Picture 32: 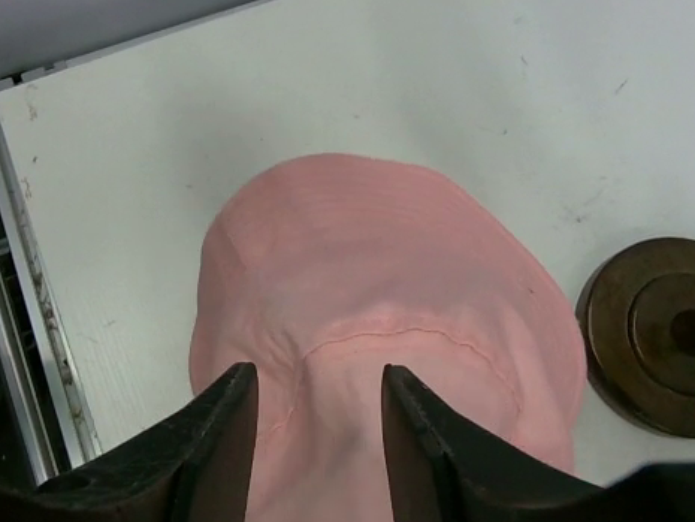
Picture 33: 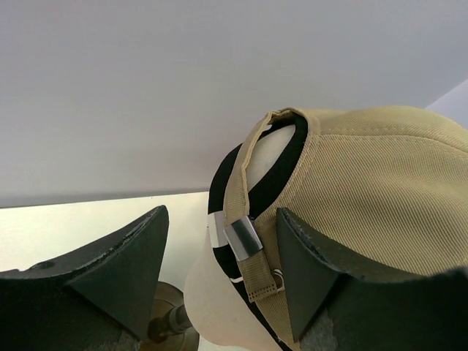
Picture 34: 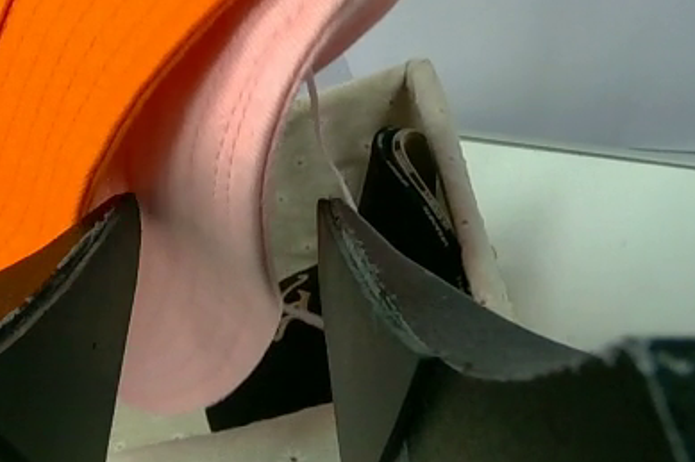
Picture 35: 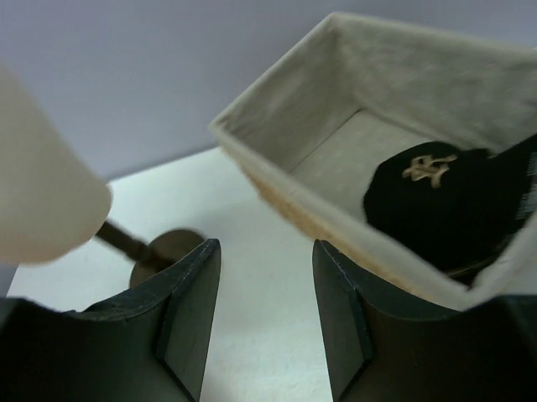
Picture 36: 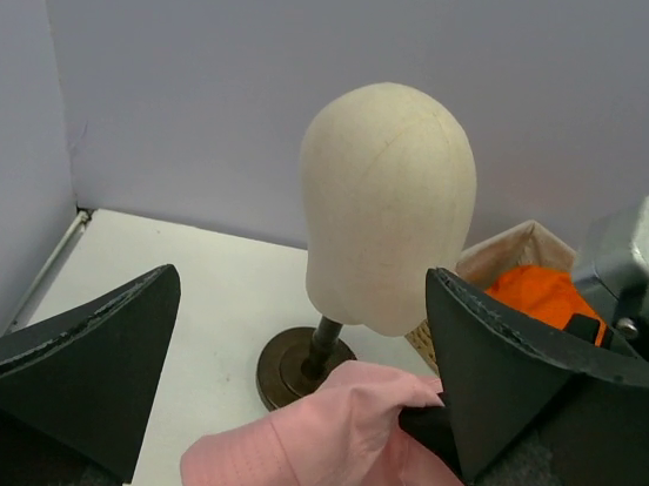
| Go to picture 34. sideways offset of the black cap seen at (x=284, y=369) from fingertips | right 2 cm |
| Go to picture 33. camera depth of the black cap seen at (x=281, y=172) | 15 cm |
